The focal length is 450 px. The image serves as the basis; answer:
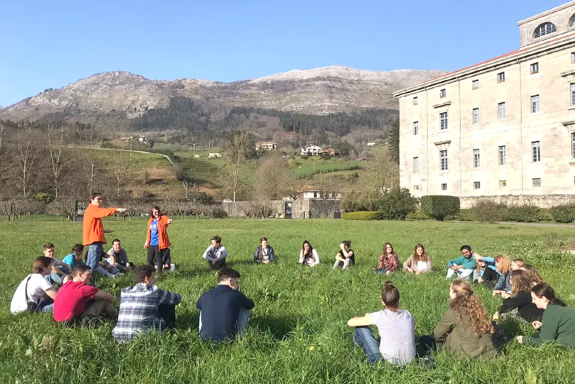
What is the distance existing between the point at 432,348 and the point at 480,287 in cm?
544

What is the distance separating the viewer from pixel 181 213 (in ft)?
192

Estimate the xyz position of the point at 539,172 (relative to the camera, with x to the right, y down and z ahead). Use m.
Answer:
(28.00, -2.16, 49.41)

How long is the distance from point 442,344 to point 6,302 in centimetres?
816

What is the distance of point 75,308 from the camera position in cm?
675

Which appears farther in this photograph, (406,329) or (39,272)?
(39,272)

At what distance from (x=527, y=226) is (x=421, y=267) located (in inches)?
1039

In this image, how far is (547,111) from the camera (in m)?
48.9

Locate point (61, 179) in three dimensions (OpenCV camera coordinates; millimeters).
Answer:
(-33345, -1904, 65875)

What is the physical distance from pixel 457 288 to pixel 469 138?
182ft

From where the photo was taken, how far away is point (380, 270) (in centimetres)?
1305

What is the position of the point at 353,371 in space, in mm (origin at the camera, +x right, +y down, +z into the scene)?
(771, 2083, 5191)

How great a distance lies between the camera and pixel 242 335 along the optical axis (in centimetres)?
618

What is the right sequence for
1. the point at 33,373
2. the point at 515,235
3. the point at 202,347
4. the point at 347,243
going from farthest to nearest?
the point at 515,235 → the point at 347,243 → the point at 202,347 → the point at 33,373

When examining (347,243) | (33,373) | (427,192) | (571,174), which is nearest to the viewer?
(33,373)

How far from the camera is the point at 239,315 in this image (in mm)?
6430

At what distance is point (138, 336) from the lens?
5961 millimetres

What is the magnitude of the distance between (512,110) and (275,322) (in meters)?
53.5

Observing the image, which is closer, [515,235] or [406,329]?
[406,329]

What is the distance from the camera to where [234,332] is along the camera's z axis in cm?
626

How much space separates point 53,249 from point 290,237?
50.5 ft

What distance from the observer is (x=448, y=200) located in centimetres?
4988
